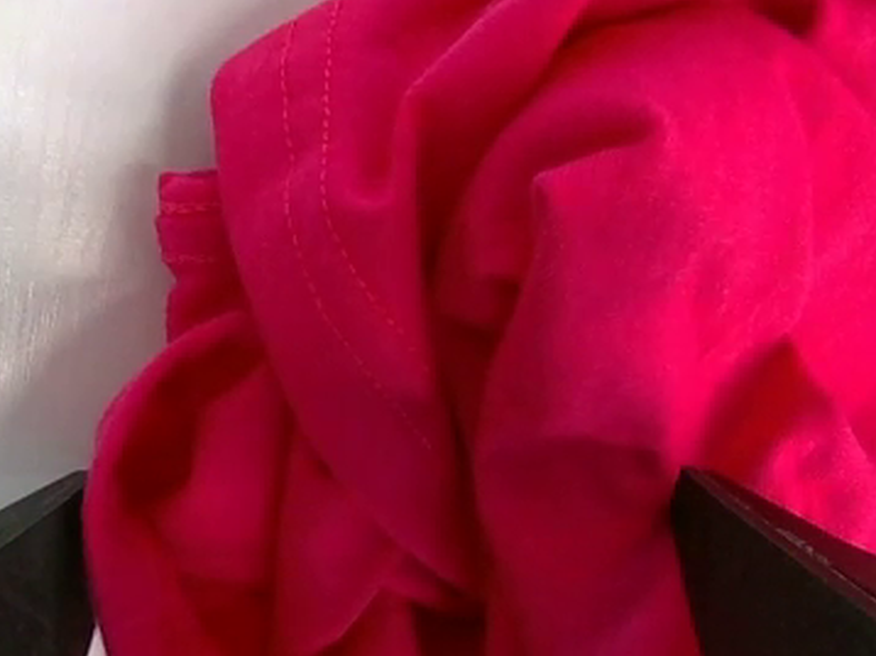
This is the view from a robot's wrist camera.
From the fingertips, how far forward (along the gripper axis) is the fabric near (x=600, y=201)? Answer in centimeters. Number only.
0.6
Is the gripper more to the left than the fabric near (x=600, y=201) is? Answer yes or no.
yes
